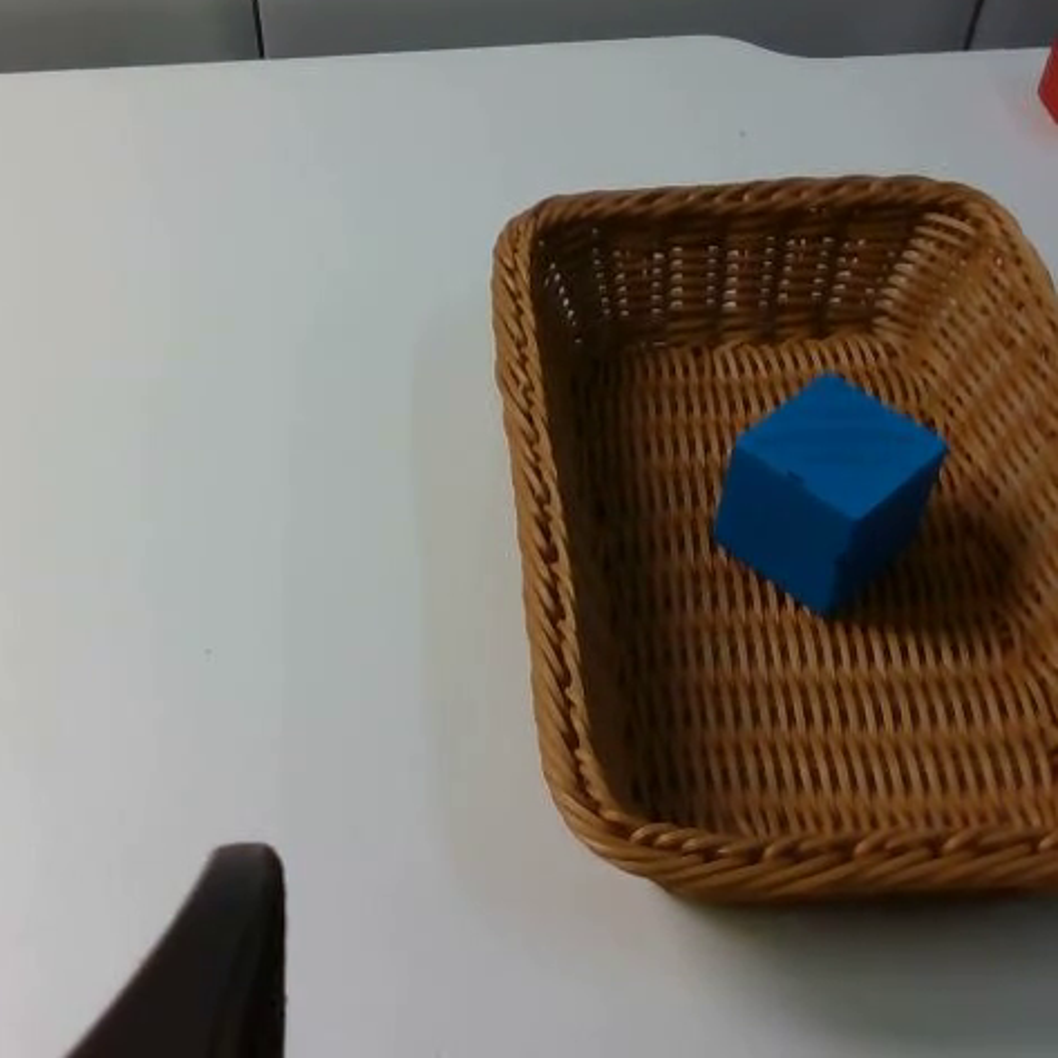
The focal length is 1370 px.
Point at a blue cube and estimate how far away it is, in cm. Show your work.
Position in the image: (830, 490)
Edge pixels: (768, 577), (880, 402)
Size in the image = sqrt((880 - 768)^2 + (577 - 402)^2) = 208 px
True size ≈ 7.0 cm
Depth = focal length * true size / size in the image = 1370 * 7.0 / 208 = 46.1 cm
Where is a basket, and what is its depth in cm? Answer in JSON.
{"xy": [533, 499], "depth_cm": 45.1}
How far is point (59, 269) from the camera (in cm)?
65.8
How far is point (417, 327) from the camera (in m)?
0.612
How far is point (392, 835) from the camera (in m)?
0.444
